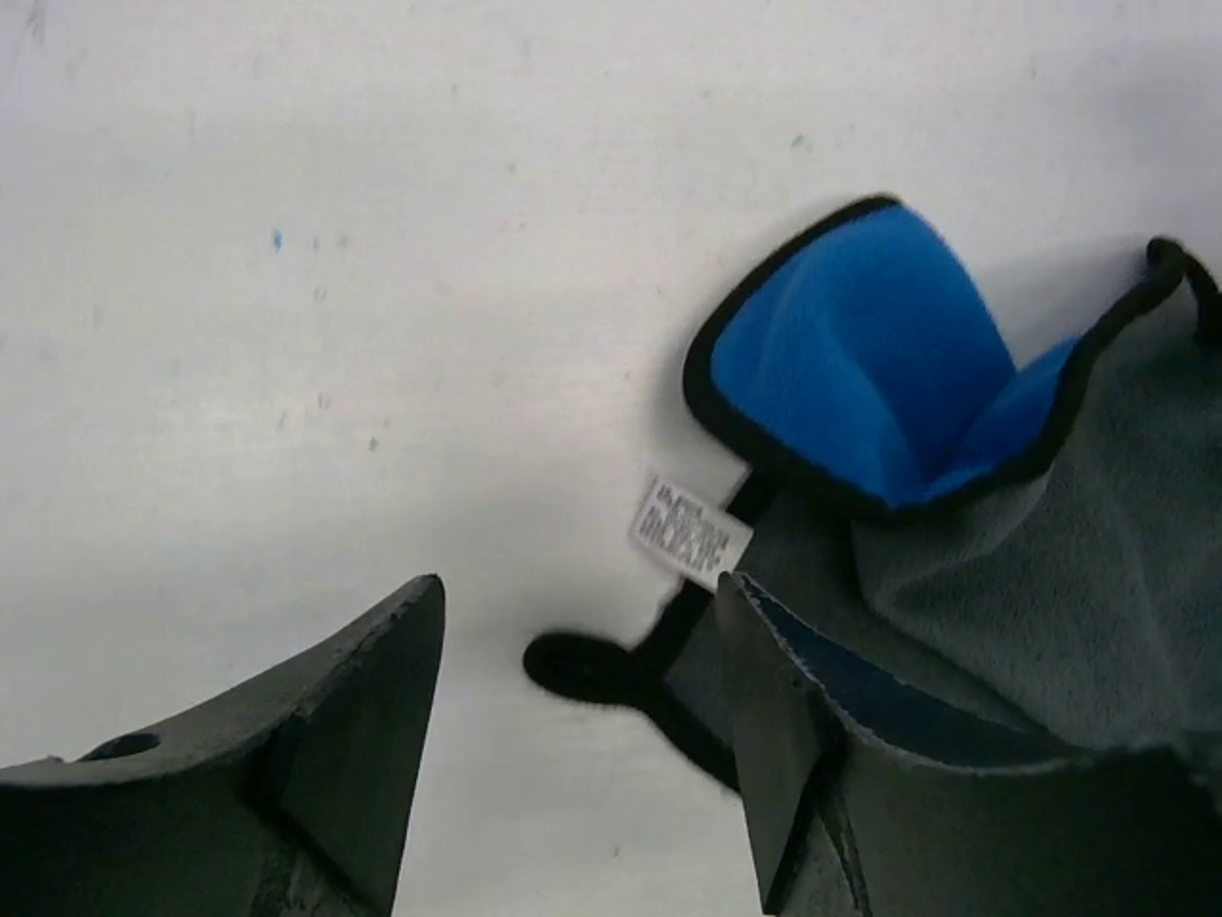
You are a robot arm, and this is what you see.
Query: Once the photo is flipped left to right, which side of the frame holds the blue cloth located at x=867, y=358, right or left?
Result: left
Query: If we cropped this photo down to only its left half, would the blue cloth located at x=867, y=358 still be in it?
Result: no
